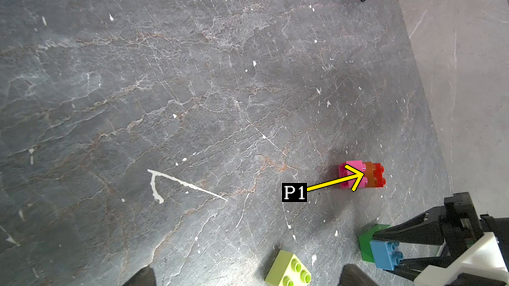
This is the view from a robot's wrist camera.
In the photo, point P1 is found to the right of the gripper.
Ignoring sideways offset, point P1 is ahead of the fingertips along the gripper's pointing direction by 0.162 metres.
